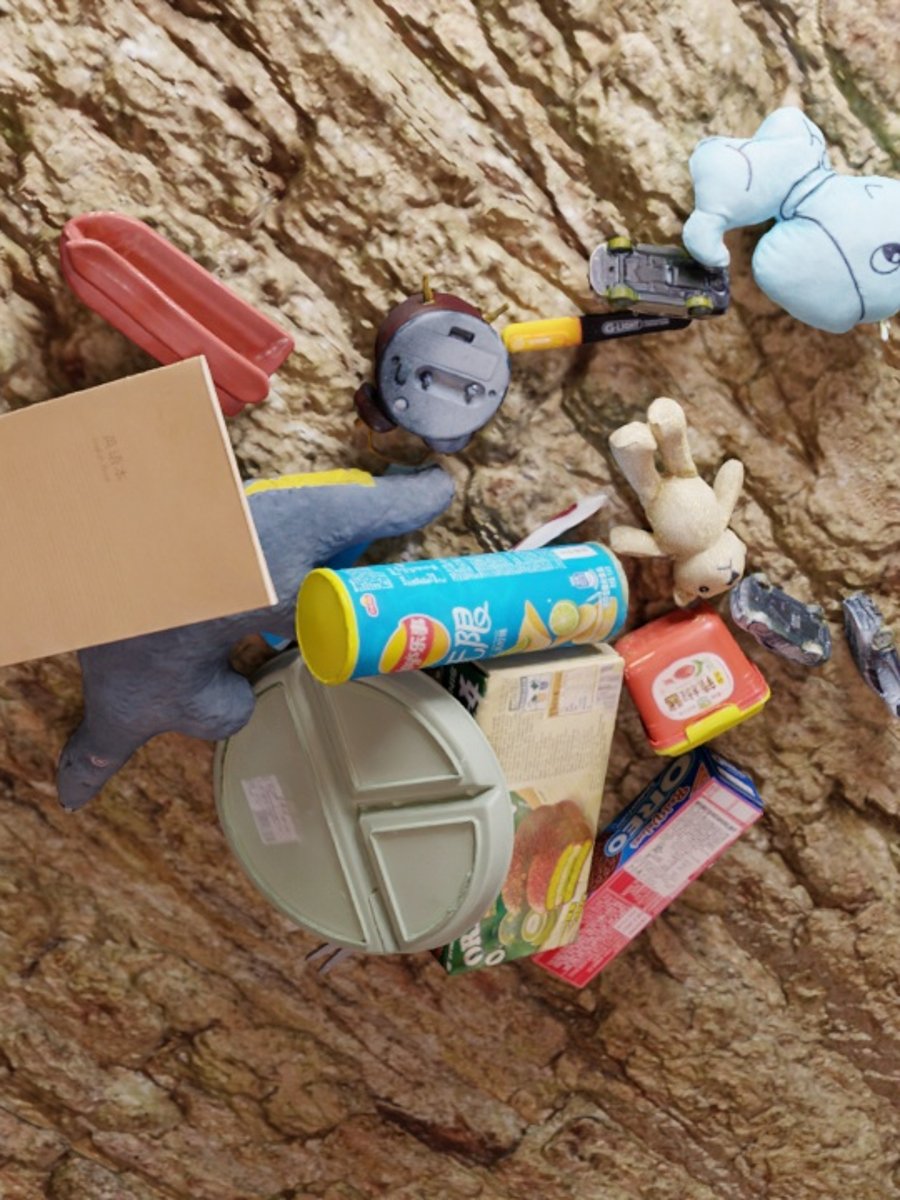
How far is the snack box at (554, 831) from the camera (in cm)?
107.2
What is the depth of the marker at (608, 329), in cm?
96.7
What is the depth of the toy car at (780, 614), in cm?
108.0
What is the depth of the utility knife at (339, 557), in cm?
101.3
